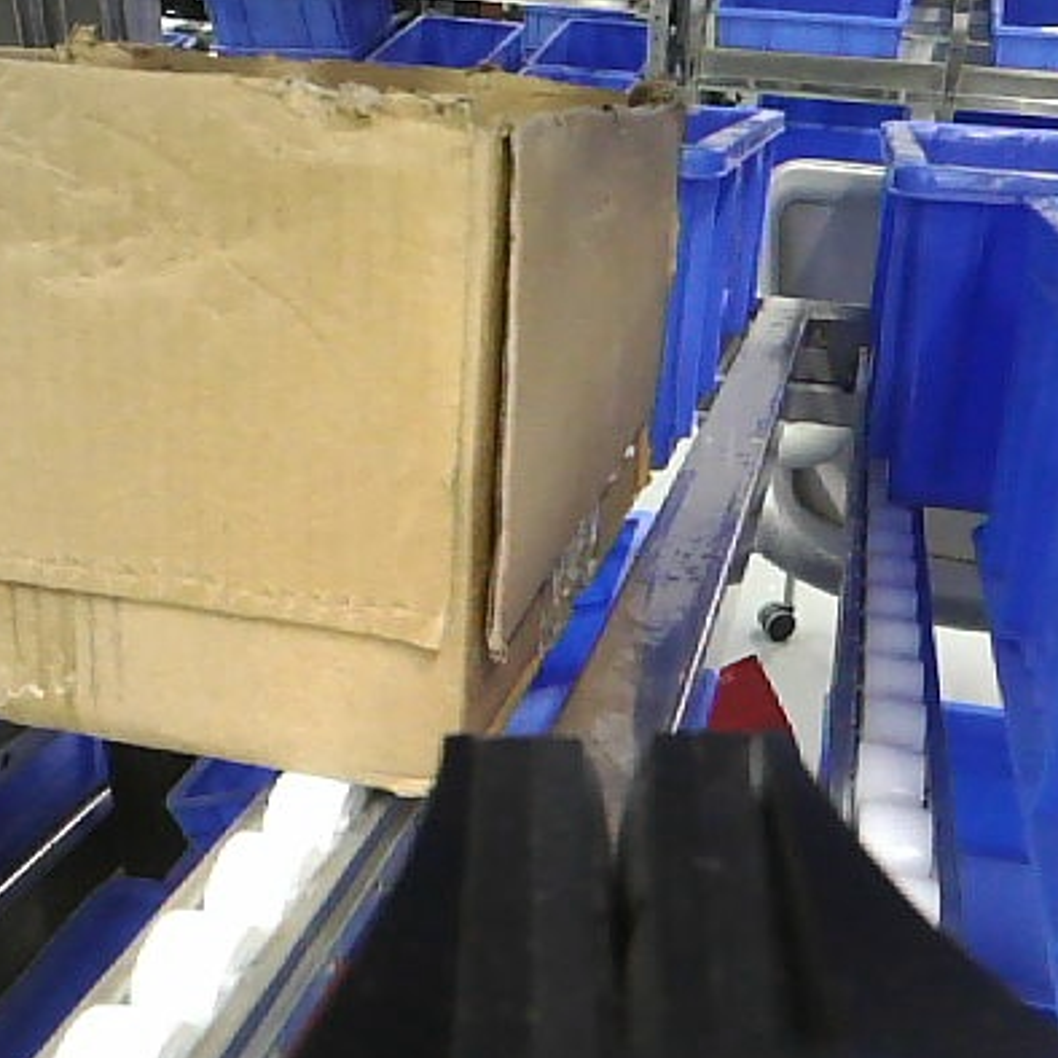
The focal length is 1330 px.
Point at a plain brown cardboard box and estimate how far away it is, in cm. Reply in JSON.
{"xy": [202, 398], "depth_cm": 35.5}
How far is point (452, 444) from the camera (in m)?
0.347
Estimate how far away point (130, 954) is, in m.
0.330
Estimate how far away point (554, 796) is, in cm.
10.4
